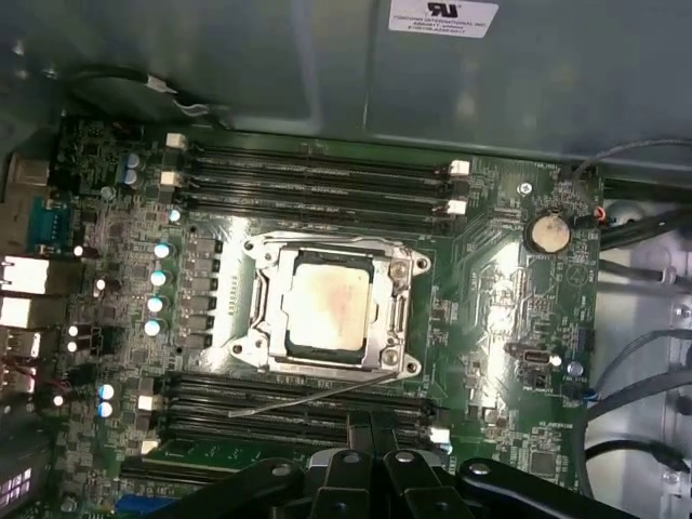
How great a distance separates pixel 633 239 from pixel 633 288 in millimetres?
29

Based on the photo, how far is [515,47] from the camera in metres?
0.137

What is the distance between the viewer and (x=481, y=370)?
23.1cm

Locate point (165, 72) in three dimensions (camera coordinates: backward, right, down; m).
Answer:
(-0.188, -0.079, -0.085)

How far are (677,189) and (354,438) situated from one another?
0.246 m

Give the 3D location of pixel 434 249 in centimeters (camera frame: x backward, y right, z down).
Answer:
(-23.5, 4.9, -0.9)

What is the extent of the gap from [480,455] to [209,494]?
17.9cm

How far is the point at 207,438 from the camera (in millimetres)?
229

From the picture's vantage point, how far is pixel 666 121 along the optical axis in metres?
0.177

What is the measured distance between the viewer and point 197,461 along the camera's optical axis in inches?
8.80

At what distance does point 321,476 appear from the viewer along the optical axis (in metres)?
0.107

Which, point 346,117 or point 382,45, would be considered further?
point 346,117

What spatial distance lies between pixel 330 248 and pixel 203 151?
8.7 cm

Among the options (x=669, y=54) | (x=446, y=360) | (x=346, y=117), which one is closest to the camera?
(x=669, y=54)

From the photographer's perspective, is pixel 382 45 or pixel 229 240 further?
pixel 229 240

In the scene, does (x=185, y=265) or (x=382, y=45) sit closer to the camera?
(x=382, y=45)

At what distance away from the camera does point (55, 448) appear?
232 millimetres

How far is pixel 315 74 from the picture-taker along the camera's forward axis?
0.172m

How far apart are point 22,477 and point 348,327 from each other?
180mm

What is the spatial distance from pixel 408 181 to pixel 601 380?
15.9cm

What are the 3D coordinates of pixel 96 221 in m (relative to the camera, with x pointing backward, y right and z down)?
(-0.238, -0.138, -0.025)

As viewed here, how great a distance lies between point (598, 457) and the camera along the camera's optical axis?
0.793 ft

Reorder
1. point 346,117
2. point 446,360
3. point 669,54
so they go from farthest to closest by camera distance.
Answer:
point 446,360 > point 346,117 > point 669,54
